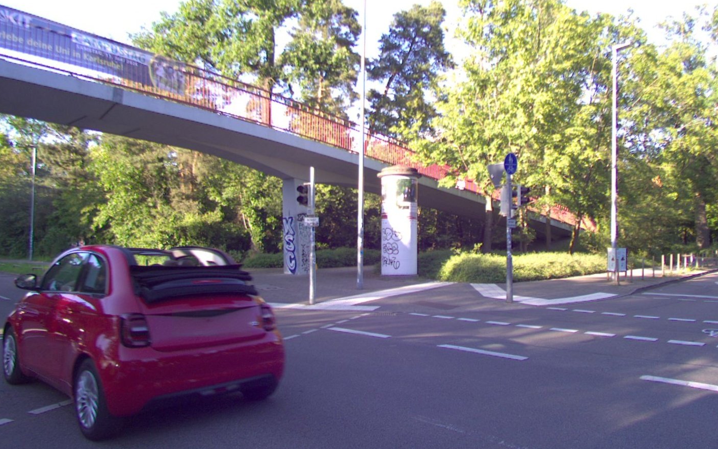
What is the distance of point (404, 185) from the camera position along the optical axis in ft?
61.0

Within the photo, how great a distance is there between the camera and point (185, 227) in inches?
1102

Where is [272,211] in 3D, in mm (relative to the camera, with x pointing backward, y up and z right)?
(-29016, 682, -4858)

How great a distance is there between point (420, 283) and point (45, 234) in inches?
1410

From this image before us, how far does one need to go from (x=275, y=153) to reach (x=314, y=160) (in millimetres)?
1771

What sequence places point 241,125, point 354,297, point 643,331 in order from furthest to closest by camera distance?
point 241,125 → point 354,297 → point 643,331

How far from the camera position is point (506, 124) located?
878 inches

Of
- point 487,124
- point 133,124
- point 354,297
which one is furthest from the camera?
point 487,124

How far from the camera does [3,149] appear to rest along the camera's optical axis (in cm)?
5406

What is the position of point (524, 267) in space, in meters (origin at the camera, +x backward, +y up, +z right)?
(-18.81, -1.55, 6.23)

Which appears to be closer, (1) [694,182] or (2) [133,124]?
(2) [133,124]

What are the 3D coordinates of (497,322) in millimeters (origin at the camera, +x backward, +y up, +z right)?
(-10414, -1978, 2884)

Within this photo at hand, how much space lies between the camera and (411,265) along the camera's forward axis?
60.9 ft

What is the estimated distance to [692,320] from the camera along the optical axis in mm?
10140

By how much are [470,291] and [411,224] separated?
12.8 feet

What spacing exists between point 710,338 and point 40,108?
16514 mm

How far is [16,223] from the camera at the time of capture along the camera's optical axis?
46.2 m

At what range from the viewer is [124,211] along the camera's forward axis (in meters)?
30.2

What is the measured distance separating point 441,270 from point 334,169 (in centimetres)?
623

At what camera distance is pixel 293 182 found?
68.6 feet

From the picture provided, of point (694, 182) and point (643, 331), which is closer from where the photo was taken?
point (643, 331)

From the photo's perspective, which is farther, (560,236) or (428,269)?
(560,236)

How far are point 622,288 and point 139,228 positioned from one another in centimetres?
2484
